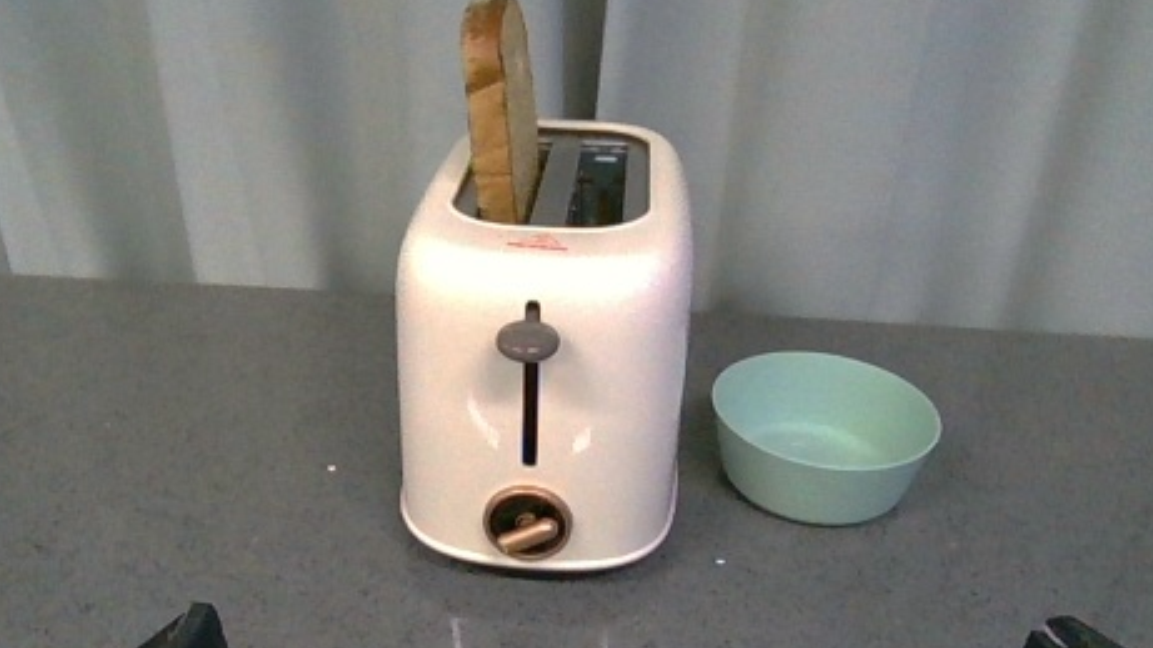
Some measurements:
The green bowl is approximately 4.5 inches in width.
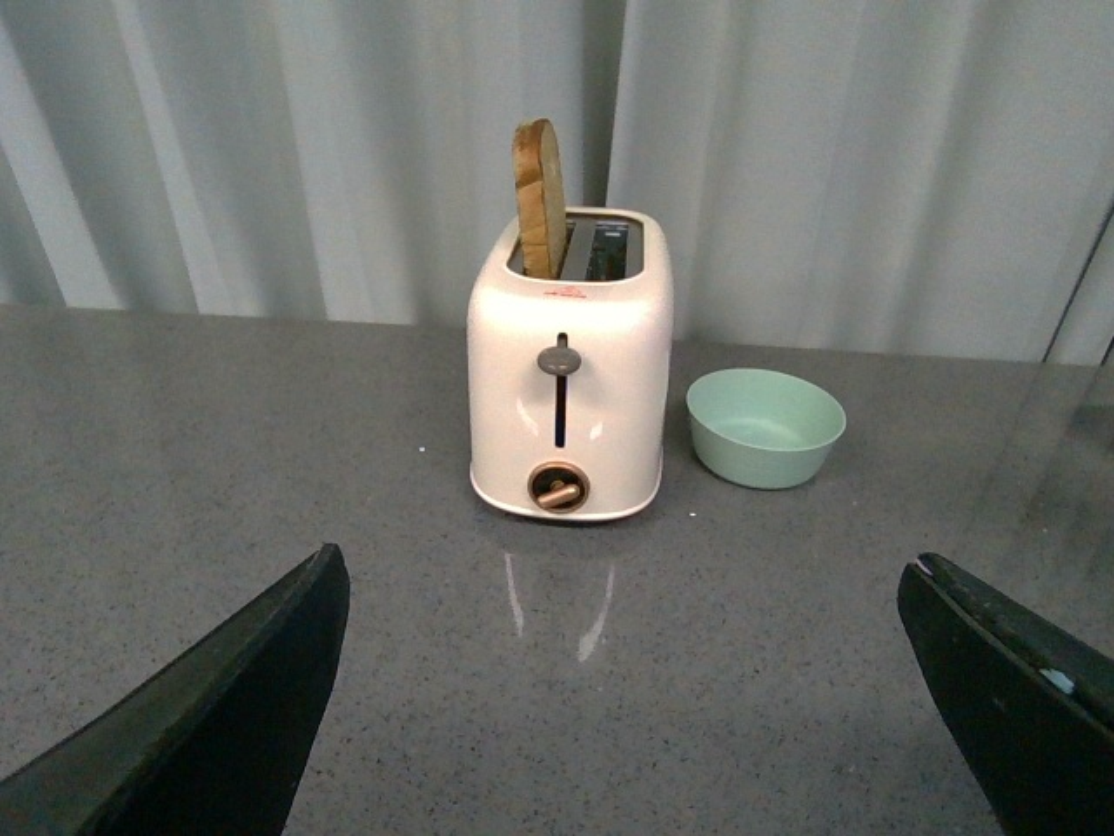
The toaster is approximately 4.8 inches in width.
